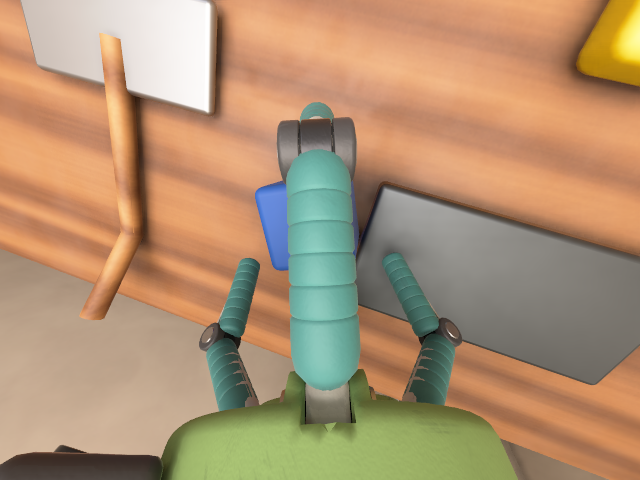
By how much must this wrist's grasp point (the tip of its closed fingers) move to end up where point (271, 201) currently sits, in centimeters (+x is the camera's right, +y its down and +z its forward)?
(-2.7, -1.3, -1.4)

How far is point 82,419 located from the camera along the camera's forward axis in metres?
0.876

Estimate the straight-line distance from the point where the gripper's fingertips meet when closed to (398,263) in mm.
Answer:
50

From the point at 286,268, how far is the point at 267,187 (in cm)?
4.6

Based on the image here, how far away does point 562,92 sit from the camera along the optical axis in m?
0.118

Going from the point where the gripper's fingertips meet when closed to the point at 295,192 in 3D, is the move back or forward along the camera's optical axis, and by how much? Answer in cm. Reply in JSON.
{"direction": "back", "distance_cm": 8.8}

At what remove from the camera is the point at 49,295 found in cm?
131.3

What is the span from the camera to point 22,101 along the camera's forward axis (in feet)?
0.613

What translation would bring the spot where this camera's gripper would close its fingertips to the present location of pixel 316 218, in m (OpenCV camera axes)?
(-0.002, 0.003, -0.091)

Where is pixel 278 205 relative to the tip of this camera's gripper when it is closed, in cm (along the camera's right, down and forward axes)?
(-2.3, -1.1, -1.4)

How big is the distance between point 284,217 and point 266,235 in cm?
1.6

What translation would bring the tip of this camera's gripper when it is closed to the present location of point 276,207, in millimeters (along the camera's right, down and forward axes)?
(-24, -10, -13)

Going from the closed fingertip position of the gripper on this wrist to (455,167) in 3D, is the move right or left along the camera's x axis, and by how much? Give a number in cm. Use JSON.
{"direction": "right", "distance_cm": 8.2}

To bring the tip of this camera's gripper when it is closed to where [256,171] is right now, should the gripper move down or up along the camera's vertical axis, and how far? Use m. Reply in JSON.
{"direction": "up", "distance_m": 0.043}

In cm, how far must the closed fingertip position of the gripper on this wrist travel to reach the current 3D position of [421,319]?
7.1

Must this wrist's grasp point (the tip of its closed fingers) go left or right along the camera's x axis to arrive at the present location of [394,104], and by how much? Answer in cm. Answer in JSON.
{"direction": "right", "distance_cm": 4.3}

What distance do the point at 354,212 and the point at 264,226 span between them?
5.5 centimetres

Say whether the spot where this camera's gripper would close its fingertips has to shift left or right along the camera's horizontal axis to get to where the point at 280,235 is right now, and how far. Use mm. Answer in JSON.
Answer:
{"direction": "left", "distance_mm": 23}

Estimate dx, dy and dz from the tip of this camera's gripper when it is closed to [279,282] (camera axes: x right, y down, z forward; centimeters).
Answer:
(-3.6, 4.4, 6.4)

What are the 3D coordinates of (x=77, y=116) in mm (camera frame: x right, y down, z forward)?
(-193, -98, 181)
